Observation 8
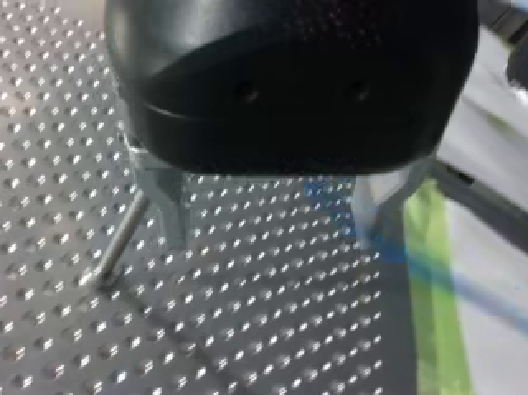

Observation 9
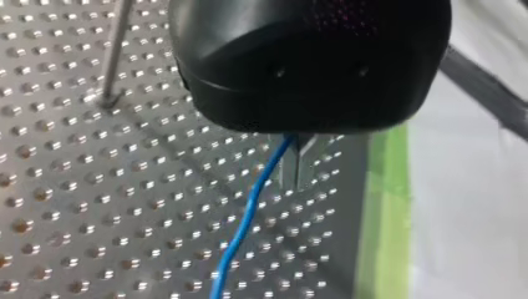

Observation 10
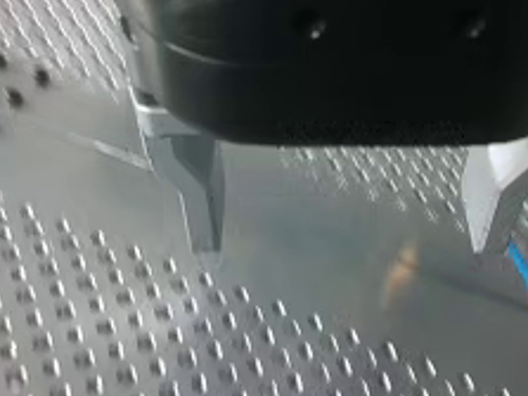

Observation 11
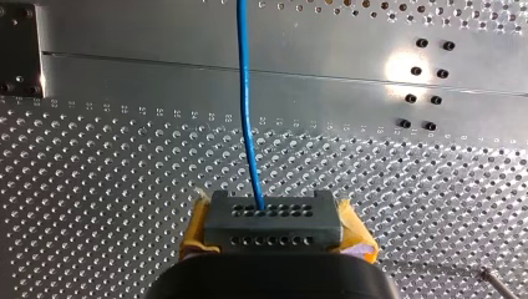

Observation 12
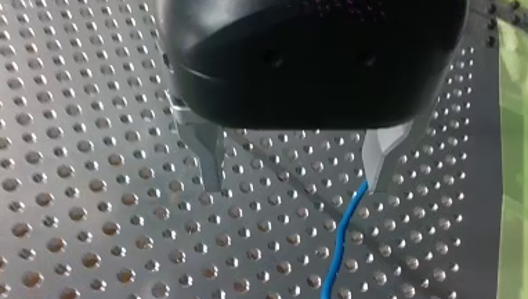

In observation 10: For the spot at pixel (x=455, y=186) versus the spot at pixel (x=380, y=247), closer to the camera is the spot at pixel (x=380, y=247).
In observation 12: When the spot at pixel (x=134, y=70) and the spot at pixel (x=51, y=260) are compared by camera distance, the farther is the spot at pixel (x=134, y=70).
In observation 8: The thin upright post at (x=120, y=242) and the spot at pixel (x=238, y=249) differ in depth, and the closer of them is the thin upright post at (x=120, y=242).
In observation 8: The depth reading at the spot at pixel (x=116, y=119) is 0.36 meters.
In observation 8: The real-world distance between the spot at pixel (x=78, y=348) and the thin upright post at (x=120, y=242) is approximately 0.06 meters.
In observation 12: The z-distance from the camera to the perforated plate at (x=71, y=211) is 0.24 meters.
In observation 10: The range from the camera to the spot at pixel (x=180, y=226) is 0.40 meters.
